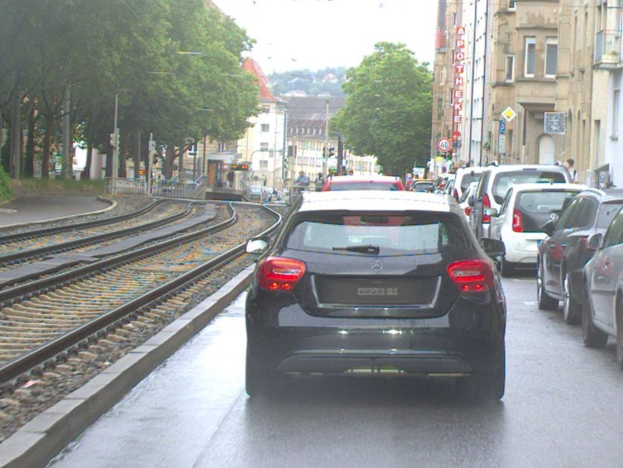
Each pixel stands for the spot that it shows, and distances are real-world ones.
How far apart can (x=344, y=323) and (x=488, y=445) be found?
1.86 m

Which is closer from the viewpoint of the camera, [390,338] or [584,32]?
[390,338]

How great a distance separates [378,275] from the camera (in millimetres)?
14138

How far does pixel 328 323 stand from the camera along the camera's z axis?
14.1 metres

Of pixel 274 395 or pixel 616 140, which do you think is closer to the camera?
pixel 274 395

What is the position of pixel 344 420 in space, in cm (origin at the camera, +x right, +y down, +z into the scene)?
(21, 119, 1411)

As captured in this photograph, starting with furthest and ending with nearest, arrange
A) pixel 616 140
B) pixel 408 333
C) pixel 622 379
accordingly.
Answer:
pixel 616 140, pixel 622 379, pixel 408 333

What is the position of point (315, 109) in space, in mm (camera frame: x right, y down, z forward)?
(25, -805, 14281)

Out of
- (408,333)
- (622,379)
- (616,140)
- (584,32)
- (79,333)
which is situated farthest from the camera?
(584,32)

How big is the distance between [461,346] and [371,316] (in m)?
0.62

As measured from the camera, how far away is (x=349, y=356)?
14.0m

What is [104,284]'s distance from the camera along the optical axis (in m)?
29.4

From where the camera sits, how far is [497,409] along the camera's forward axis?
14.2 metres

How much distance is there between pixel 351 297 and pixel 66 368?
3990 millimetres

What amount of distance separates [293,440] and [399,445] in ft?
2.20

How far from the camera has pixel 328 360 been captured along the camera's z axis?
553 inches

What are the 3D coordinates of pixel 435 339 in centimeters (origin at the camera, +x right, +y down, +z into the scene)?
(79, 67, 1409)

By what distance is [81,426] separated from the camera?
1207cm

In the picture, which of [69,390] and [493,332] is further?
[69,390]

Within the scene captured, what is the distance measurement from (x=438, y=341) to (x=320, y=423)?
0.95 meters

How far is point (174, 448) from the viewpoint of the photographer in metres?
12.3

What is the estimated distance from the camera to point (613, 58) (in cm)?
6691

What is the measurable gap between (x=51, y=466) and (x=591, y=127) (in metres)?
65.5
